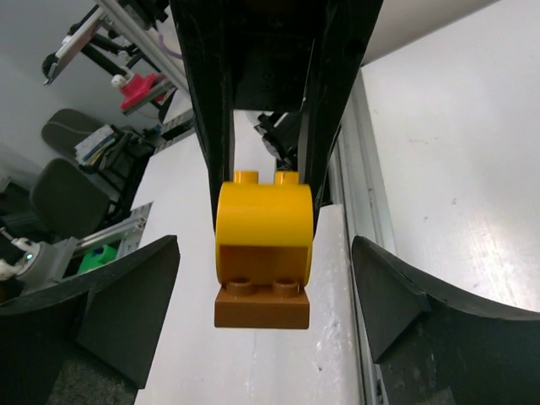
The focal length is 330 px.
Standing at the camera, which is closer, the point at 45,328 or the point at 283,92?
the point at 45,328

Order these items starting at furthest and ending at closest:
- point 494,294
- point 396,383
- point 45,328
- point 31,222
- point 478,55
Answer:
1. point 31,222
2. point 478,55
3. point 494,294
4. point 396,383
5. point 45,328

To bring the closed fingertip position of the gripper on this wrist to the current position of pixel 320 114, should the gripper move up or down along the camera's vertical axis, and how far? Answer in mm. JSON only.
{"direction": "up", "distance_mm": 54}

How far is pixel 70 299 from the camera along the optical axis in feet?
0.251

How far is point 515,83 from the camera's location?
0.473 metres

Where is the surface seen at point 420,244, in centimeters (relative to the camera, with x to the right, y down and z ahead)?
(18.2, 5.6, 41.9)

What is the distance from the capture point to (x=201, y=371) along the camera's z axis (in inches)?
19.35

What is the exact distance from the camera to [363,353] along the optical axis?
15.21 inches

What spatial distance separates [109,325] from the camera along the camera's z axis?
0.285ft

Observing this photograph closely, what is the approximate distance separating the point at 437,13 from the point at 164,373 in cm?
83.6

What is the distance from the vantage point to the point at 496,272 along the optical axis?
35.5 cm

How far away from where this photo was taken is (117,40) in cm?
125.0

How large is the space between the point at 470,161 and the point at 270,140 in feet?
0.915

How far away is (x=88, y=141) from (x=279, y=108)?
2777 millimetres

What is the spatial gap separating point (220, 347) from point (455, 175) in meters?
0.418

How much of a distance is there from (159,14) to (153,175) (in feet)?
1.888

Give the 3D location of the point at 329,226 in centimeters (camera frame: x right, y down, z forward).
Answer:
(7.9, 4.0, 50.3)

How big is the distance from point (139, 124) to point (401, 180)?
264.5 cm

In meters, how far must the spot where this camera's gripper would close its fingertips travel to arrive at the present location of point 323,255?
0.347

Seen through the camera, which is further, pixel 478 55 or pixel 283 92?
pixel 478 55

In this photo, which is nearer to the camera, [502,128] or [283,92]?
[283,92]

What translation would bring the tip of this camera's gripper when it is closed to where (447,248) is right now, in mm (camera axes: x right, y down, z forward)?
(211, 39, 248)

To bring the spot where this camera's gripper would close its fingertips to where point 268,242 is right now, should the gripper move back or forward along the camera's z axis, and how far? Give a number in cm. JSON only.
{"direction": "back", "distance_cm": 3.9}

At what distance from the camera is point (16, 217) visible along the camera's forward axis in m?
2.361

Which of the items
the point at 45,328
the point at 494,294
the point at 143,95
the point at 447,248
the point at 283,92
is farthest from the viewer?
the point at 143,95

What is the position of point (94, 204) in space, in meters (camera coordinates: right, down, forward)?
(-1.120, 0.027, 2.018)

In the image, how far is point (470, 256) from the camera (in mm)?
378
